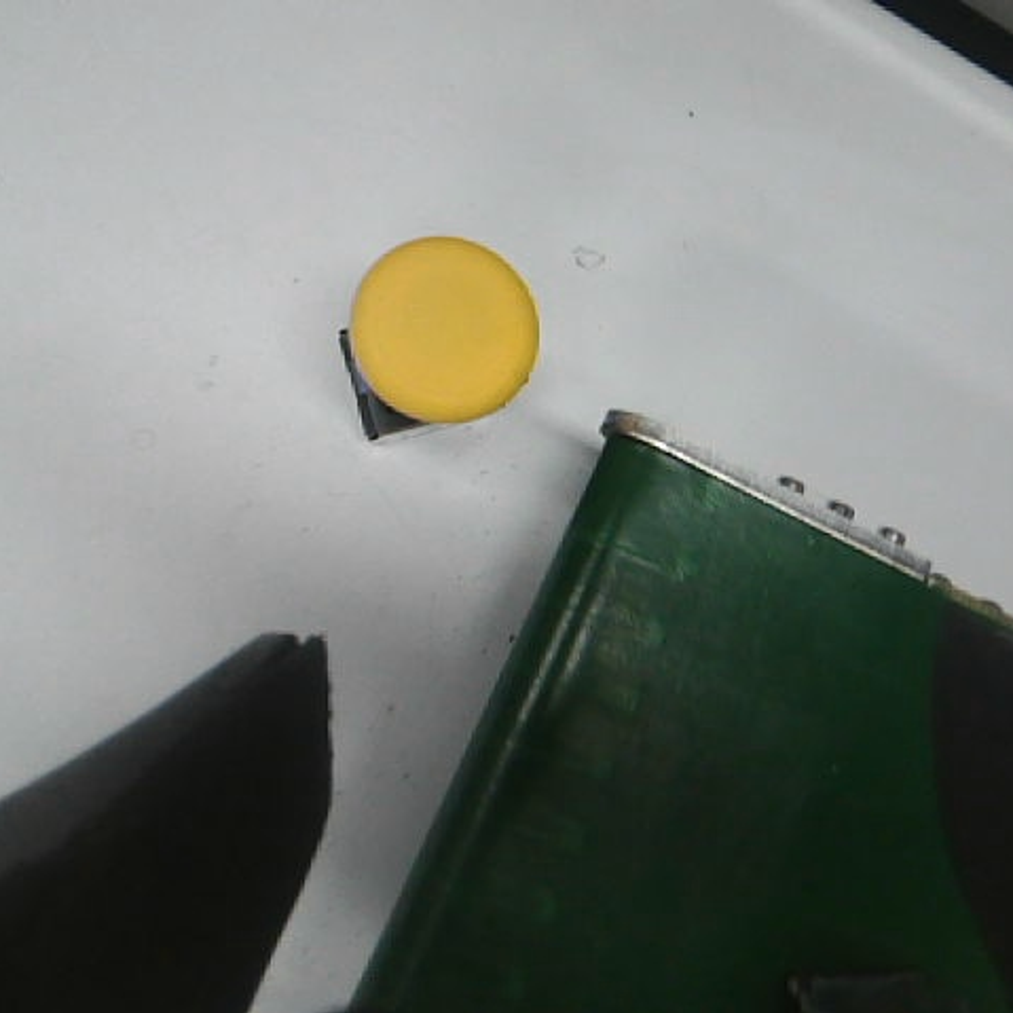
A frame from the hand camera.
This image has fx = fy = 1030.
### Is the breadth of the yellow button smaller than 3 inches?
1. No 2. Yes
2

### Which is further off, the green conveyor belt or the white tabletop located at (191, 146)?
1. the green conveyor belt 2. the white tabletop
2

